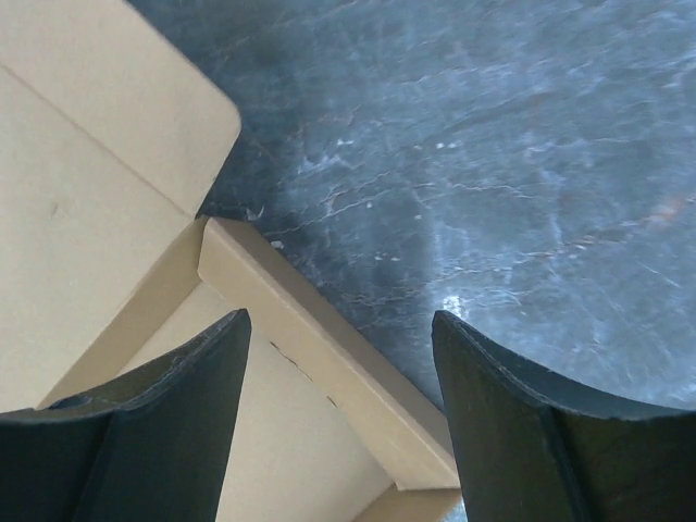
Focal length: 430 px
Does pixel (688, 330) lie beyond 5.4 inches of the camera? yes
Compared with pixel (191, 427), is pixel (313, 195) closer to the camera? no
Tell me: pixel (288, 321) or pixel (387, 83), which is nearer the camera? pixel (288, 321)
How far is pixel (501, 147) from where the picture was taken? 9.9 inches
Compute the norm of the vector from pixel (688, 330) to pixel (501, 147). 6.0 inches
How far is pixel (288, 321) from pixel (191, 427)? 4.7 inches
From this vantage point, how far off is pixel (268, 411)? 10.6 inches
